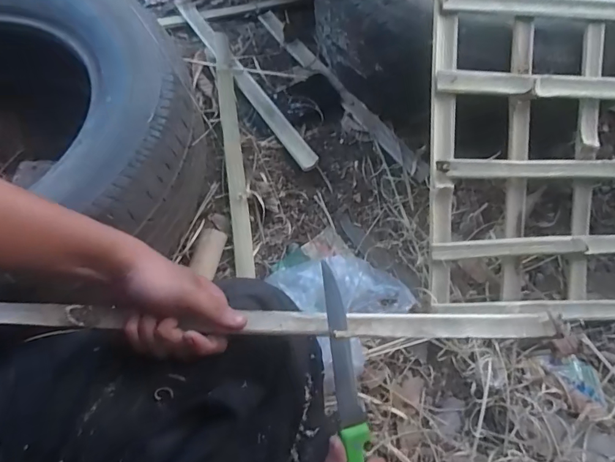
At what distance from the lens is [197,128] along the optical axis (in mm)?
614

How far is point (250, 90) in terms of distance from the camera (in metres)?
0.801

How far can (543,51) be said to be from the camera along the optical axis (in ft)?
1.833

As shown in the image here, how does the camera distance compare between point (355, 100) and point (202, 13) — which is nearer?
point (355, 100)

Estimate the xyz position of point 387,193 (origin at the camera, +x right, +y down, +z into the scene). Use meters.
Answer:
(0.130, -0.061, 0.691)

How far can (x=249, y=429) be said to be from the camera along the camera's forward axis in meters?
0.358

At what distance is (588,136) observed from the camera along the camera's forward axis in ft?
1.825

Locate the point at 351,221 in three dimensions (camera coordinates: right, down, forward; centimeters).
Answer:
(7.0, -1.5, 67.6)

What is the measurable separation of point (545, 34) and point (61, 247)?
0.613 m

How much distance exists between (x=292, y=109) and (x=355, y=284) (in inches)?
15.62

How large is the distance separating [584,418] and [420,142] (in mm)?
453

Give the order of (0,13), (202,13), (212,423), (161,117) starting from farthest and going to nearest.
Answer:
(202,13) > (0,13) > (161,117) > (212,423)

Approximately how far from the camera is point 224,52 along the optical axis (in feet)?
2.718

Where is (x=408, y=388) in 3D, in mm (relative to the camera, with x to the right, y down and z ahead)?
(132, 205, 557)

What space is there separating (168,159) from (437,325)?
0.358 metres

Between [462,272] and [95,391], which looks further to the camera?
[462,272]

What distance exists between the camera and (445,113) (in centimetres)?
54.8

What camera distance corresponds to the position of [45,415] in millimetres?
382

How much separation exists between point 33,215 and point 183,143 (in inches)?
9.30

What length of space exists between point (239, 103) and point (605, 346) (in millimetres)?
687

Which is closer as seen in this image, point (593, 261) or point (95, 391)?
point (95, 391)

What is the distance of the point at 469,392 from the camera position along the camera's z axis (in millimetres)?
555

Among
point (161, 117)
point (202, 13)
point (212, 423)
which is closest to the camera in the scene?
point (212, 423)
